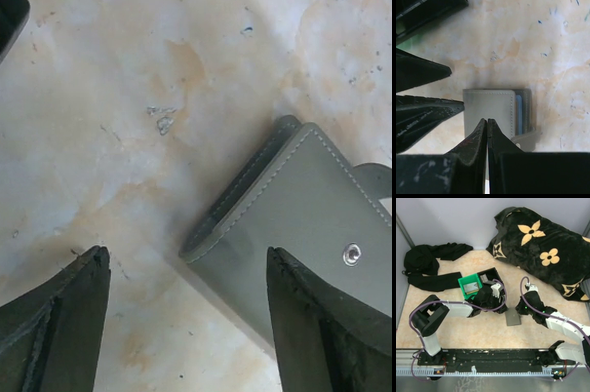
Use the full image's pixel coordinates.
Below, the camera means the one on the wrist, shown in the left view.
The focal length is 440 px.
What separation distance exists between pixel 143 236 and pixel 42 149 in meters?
0.05

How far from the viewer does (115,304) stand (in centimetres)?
16.1

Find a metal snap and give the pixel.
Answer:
(353, 254)

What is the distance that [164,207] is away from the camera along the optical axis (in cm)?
17.1

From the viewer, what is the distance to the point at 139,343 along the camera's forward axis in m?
0.17

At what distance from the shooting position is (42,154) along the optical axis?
0.15 metres

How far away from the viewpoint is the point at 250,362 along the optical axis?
0.608 ft

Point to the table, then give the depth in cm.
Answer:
[84,141], 15.9 cm

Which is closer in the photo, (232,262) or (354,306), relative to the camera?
(354,306)

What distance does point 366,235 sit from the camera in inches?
7.15

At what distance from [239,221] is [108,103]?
0.07 meters

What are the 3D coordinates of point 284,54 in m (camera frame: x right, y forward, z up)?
(0.039, 0.199, 0.063)

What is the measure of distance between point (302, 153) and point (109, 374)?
0.11 metres

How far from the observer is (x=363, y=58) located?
0.22m

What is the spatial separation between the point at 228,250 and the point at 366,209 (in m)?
0.06

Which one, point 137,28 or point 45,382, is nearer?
point 45,382

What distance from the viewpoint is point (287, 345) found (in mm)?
116

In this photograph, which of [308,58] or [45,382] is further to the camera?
[308,58]

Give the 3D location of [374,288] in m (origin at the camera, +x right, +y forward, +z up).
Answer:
(0.074, 0.185, -0.039)
